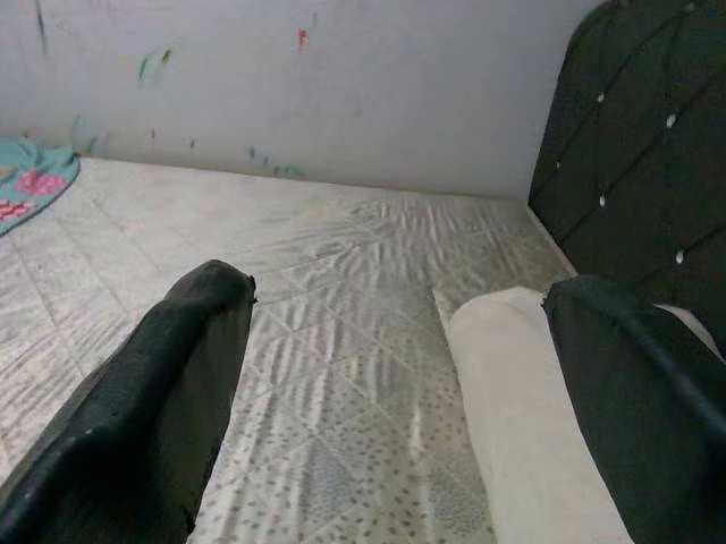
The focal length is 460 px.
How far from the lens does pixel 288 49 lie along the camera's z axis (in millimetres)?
1167

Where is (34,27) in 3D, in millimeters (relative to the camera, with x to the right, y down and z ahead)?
(-857, -622, 1195)

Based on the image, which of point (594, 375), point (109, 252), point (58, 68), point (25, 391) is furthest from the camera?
point (58, 68)

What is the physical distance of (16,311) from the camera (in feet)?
2.269

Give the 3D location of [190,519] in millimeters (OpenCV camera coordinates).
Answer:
(-28, 40, 73)

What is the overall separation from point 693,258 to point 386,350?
0.442 meters

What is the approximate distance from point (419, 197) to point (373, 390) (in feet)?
2.372

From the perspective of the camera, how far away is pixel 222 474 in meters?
0.486

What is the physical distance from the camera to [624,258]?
2.571 ft

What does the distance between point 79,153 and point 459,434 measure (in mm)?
1326

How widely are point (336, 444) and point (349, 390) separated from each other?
89 mm

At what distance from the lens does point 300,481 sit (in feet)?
1.602

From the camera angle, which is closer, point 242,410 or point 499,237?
point 242,410

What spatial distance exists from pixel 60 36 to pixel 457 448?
1384 millimetres

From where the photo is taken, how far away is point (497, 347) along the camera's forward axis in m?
0.570

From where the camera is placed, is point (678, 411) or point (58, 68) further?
point (58, 68)

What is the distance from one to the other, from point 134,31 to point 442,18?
785 mm

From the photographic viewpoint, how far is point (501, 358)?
0.549 m

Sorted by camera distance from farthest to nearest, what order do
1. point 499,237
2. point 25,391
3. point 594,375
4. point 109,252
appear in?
point 499,237, point 109,252, point 25,391, point 594,375

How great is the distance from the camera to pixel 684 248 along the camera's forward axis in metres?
0.646

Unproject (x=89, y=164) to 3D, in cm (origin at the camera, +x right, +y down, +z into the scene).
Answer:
(-75.7, -28.1, 125.8)

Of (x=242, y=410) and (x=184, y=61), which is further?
(x=184, y=61)

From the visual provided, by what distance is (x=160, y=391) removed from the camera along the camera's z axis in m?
0.060
